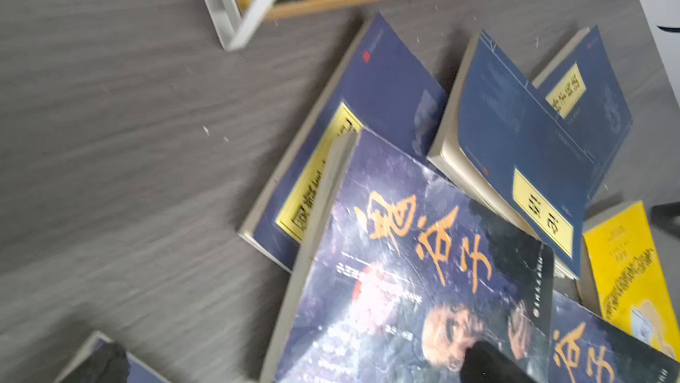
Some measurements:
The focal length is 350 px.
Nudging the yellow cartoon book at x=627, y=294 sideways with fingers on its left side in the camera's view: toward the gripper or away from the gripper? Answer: Away from the gripper
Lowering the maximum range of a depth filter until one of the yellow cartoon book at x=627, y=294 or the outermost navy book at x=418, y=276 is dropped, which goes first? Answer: The yellow cartoon book
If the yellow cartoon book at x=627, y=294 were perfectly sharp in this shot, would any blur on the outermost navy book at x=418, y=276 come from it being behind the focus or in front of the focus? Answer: In front of the focus
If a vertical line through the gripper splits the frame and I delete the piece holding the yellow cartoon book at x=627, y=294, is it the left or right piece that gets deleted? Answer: Right
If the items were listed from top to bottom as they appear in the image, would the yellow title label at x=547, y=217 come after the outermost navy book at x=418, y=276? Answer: No
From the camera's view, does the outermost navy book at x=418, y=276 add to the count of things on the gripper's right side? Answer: Yes
